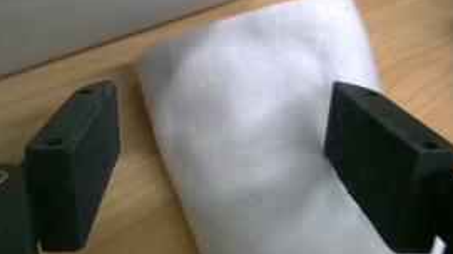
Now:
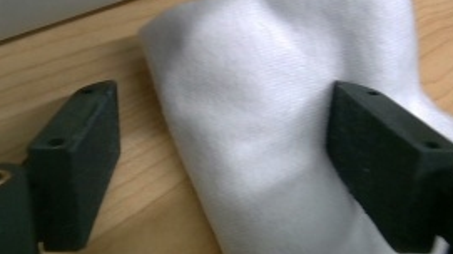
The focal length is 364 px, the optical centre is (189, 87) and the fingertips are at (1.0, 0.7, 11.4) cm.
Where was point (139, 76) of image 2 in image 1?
[135, 101]
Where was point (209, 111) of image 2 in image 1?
[193, 129]
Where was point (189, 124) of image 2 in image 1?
[177, 139]
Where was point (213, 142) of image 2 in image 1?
[195, 156]
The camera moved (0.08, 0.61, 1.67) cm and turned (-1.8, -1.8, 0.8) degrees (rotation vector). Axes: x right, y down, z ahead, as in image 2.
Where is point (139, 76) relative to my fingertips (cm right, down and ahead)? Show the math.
Same point in image 1: (135, 101)
Lens distortion: small
With the camera's turn undone = (135, 101) rotated by (1.8, 1.8, -0.8) degrees = (147, 90)
Shift in y = 90 - 76 = 14 px
Pixels from centre = 90 - 87 = 3 px
Depth = (focal length * move down - pixels from centre * move ahead) / shift = (364 * 0.61 - 3 * 1.67) / 14 = (222.04 - 5.01) / 14 = 217.03 / 14 = 15.5 cm
Right of the camera = (x - centre x) * depth / focal length = (139 - 189) * 15.5 / 364 = -2.1 cm
Down from the camera = (y - centre y) * depth / focal length = (76 - 87) * 15.5 / 364 = -0.5 cm
From the fingertips = (right, down, depth) - fingertips = (-2.1, -0.5, 15.5) - (1.0, 0.7, 11.4) = (-3.1, -1.2, 4.1) cm
Between the fingers? no
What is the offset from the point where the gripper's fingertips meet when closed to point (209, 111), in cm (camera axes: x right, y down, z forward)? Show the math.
Same point in image 1: (193, 129)
Lens distortion: small
With the camera's turn undone = (193, 129) rotated by (1.8, 1.8, -0.8) degrees = (205, 117)
Shift in y = 117 - 111 = 6 px, too small to triangulate
Estimated depth: about 12.0 cm
Right of the camera = (x - centre x) * depth / focal length = (209 - 189) * 12.0 / 364 = 0.7 cm
Down from the camera = (y - centre y) * depth / focal length = (111 - 87) * 12.0 / 364 = 0.8 cm
From the fingertips = (right, down, depth) - fingertips = (0.7, 0.8, 12.0) - (1.0, 0.7, 11.4) = (-0.3, 0.1, 0.6) cm
Between the fingers? maybe
